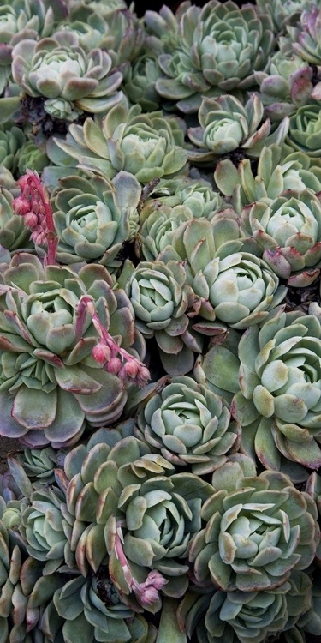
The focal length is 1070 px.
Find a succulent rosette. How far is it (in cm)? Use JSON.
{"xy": [133, 518], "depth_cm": 66.4}
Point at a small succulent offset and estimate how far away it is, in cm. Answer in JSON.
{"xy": [128, 144], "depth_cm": 81.6}
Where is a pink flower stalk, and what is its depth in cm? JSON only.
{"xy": [37, 213], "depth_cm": 70.7}
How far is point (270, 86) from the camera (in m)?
0.883
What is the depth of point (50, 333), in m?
0.690
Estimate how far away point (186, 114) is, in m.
0.942
